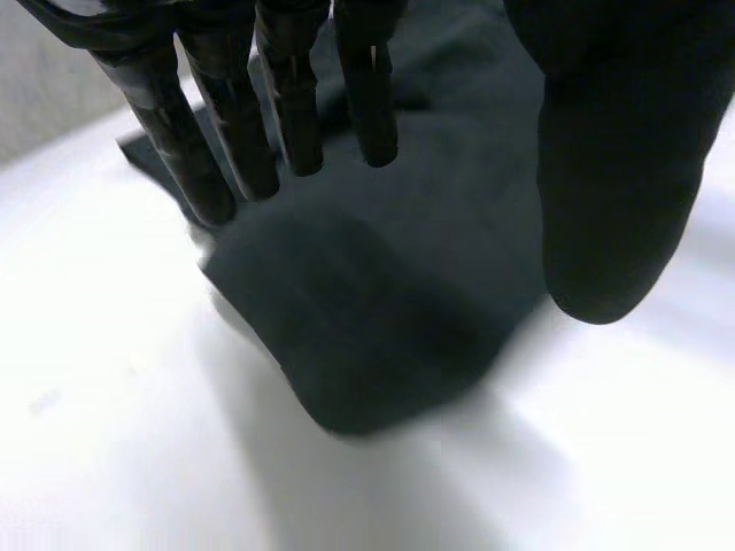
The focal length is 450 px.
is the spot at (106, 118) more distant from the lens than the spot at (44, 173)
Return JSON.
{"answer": true}
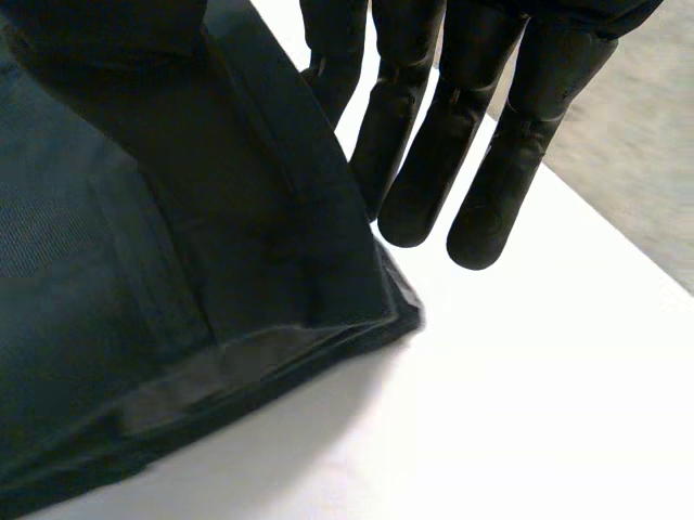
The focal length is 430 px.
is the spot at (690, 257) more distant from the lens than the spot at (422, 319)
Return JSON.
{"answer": true}
